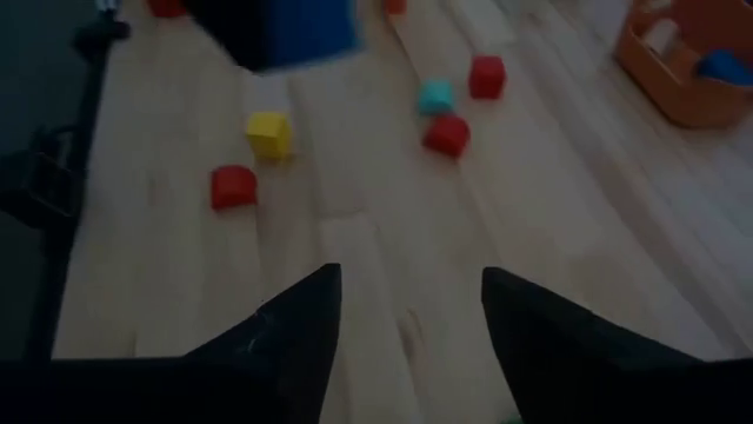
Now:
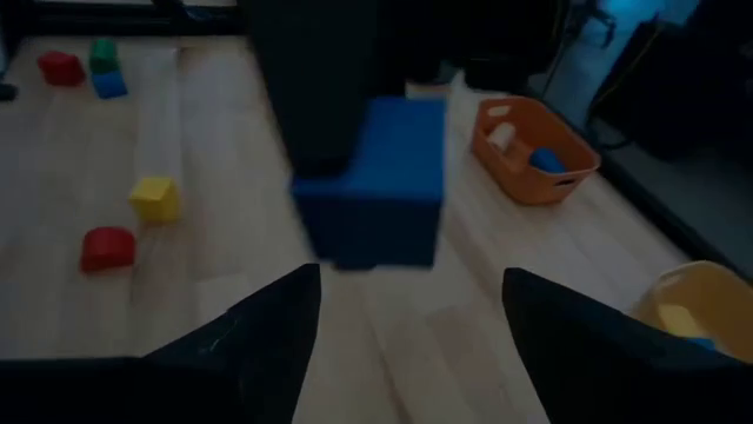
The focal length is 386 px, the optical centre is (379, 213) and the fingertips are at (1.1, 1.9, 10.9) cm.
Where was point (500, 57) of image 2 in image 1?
out of view
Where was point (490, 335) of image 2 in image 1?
[642, 284]
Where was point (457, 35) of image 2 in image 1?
out of view
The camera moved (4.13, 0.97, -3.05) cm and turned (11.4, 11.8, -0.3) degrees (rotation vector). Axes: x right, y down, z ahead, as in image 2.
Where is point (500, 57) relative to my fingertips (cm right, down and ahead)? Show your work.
Match in image 1: out of view, so can't triangulate
Depth ≈ 16.2 cm
Right of the camera = (x − centre x) × depth / focal length = (500 − 379) × 16.2 / 386 = 5.1 cm
Down from the camera = (y − centre y) × depth / focal length = (57 − 213) × 16.2 / 386 = -6.5 cm
From the fingertips = (right, down, depth) − fingertips = (5.1, -6.5, 16.2) − (1.1, 1.9, 10.9) = (4.0, -8.4, 5.3) cm
Would closing now pinch that exact spot? no
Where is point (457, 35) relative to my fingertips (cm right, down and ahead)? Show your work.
Match in image 1: out of view, so can't triangulate
Depth ≈ 16.0 cm
Right of the camera = (x − centre x) × depth / focal length = (457 − 379) × 16.0 / 386 = 3.2 cm
Down from the camera = (y − centre y) × depth / focal length = (35 − 213) × 16.0 / 386 = -7.4 cm
From the fingertips = (right, down, depth) − fingertips = (3.2, -7.4, 16.0) − (1.1, 1.9, 10.9) = (2.1, -9.3, 5.1) cm
Would closing now pinch that exact spot? no
